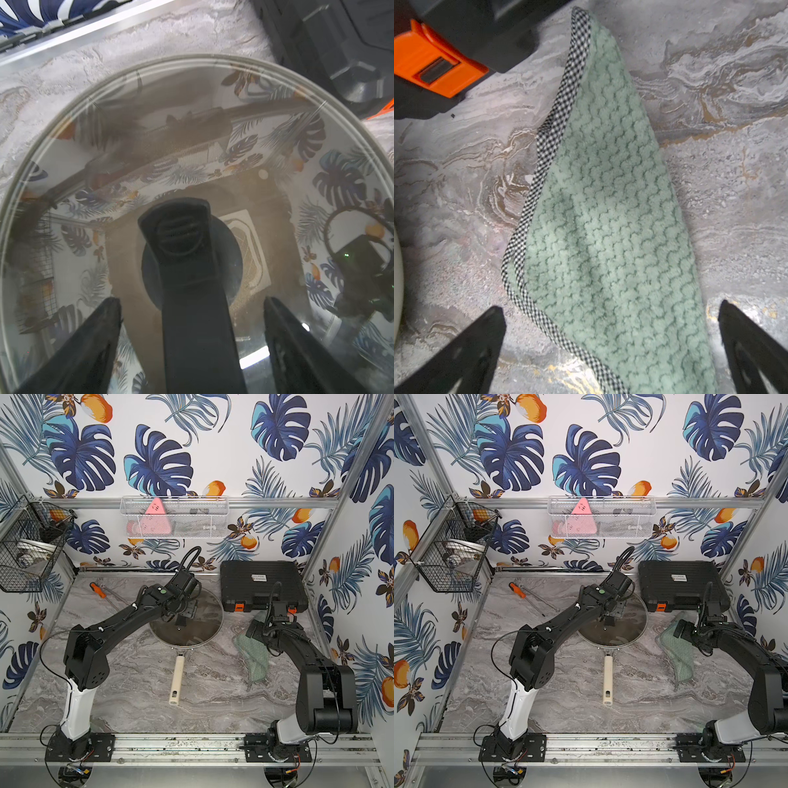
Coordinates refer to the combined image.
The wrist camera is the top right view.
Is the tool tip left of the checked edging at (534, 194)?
no

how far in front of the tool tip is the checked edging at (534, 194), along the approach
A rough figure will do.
8 cm more.

